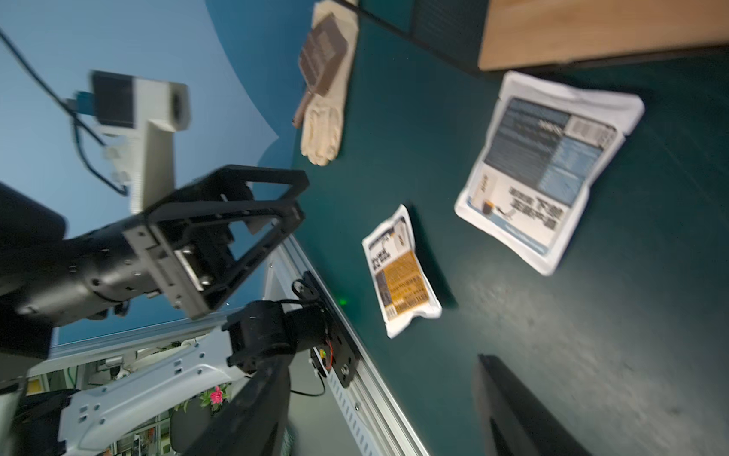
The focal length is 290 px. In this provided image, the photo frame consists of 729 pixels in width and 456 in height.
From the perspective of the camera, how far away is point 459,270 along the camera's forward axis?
0.933 ft

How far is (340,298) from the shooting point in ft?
1.562

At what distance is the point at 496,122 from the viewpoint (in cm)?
24.4

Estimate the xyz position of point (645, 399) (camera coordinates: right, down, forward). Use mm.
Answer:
(177, 100, 179)

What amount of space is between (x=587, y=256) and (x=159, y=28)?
25.16 inches

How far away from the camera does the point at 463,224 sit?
0.279m

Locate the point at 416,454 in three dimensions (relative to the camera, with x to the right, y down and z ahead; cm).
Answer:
(6.2, 24.8, 34.5)

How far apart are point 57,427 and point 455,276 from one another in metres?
0.471

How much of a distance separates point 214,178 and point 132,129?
0.234 ft

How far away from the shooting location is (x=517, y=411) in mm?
71

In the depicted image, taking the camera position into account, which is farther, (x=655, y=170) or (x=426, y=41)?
(x=426, y=41)

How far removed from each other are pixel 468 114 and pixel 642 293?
0.183m

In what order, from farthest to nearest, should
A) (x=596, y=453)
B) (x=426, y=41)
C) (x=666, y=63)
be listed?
(x=426, y=41) > (x=596, y=453) > (x=666, y=63)

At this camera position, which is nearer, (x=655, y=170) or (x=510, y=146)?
(x=655, y=170)

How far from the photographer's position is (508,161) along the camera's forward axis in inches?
9.27

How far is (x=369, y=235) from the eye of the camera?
40.1 centimetres

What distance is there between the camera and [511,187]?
234 millimetres

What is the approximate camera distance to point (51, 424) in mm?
343

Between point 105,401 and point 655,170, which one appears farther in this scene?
point 105,401

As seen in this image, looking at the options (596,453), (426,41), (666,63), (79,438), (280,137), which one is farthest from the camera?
(280,137)

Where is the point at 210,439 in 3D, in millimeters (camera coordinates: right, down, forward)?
(-34, 43, 66)

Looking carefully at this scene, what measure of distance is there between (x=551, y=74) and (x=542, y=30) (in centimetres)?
3.0

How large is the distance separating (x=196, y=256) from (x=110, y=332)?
27.49 inches
